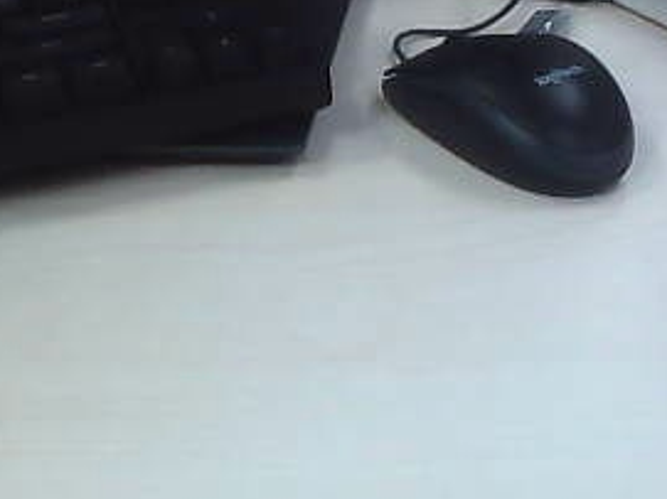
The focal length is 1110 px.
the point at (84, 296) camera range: 0.355m
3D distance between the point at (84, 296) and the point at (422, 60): 0.167m
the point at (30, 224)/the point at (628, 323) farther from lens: The point at (30, 224)
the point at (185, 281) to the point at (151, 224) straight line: 0.038m
